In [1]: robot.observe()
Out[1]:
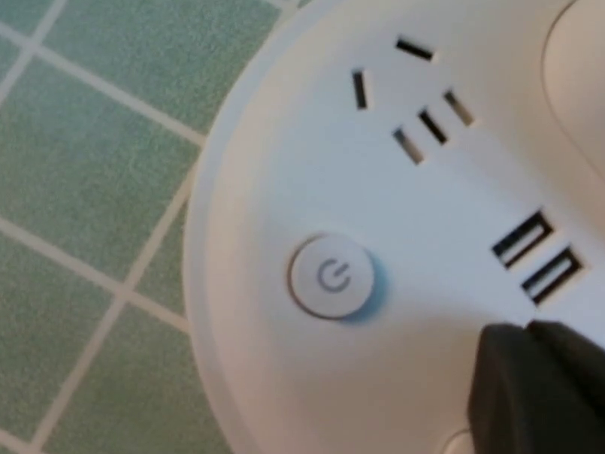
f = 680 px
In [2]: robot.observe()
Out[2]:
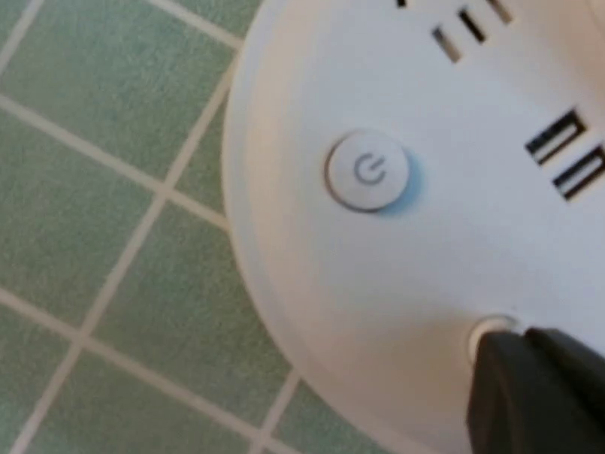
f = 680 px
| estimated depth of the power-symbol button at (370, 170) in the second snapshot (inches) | 5 |
